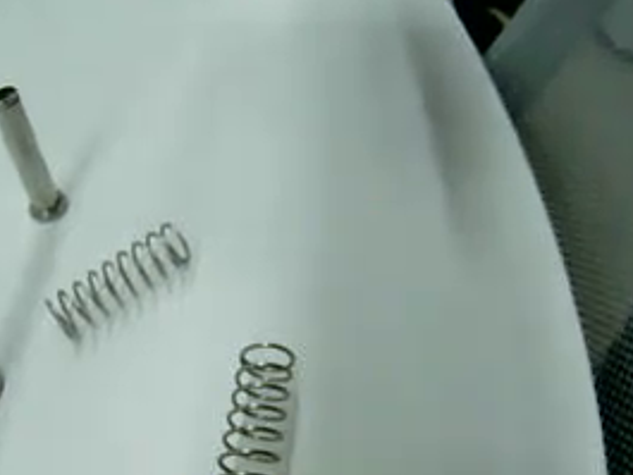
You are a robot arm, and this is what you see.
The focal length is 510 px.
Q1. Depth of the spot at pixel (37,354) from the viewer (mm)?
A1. 149 mm from the camera.

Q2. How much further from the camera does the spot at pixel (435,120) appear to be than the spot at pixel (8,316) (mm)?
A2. The spot at pixel (435,120) is farther by 92 mm.

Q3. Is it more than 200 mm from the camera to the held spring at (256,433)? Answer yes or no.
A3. No

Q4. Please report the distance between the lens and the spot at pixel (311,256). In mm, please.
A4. 186 mm, roughly.

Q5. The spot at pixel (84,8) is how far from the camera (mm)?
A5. Close to 326 mm.

